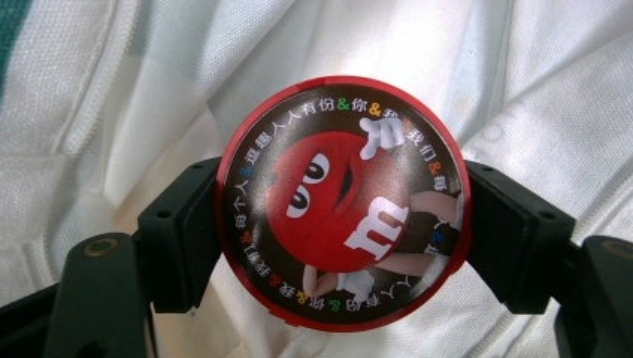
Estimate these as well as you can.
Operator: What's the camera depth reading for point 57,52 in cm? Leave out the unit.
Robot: 7.5
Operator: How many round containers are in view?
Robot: There is one round container in view.
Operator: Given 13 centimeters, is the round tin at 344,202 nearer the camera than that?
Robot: Yes.
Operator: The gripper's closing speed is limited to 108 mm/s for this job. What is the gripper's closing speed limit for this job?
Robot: 108 mm/s
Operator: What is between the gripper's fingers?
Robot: A round red-rimmed item with a red M&M's character on its face is between the fingers.
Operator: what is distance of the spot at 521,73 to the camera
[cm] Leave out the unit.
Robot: 13.4
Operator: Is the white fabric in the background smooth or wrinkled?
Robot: The white fabric is wrinkled, with folds and seams.
